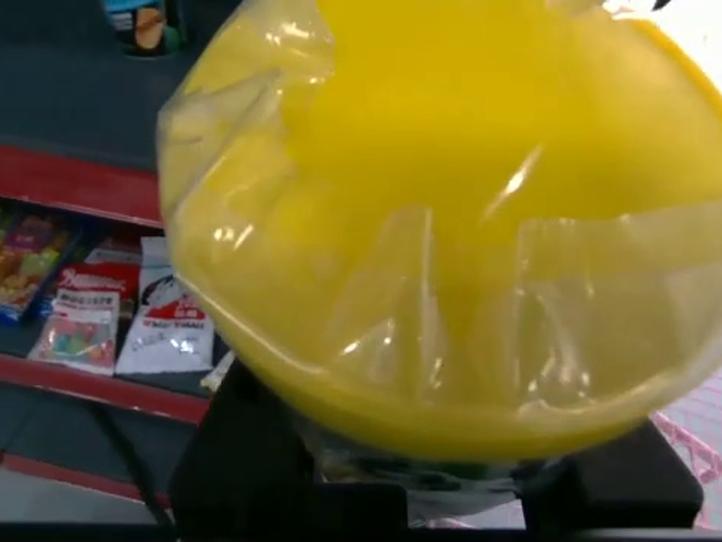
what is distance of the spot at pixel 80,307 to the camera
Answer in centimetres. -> 74.2 centimeters
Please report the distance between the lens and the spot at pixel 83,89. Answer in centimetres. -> 43.8 centimeters
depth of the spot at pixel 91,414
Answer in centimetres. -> 107.5 centimeters
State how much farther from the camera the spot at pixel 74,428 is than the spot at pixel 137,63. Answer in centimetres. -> 59.0 centimeters
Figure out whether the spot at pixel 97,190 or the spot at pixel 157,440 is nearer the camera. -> The spot at pixel 97,190
